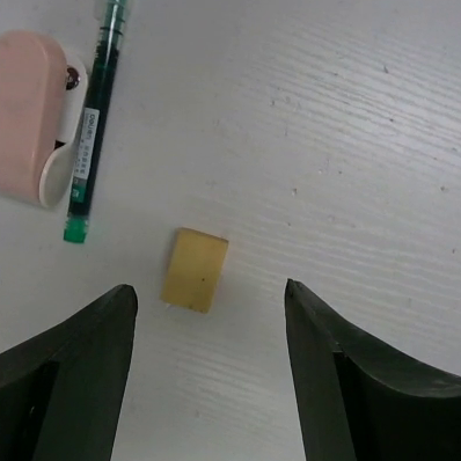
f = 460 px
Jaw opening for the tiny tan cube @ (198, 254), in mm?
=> That'd be about 21mm.
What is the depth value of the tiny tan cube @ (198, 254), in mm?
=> 197mm, roughly.
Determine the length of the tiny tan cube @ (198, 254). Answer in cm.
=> around 3.3cm
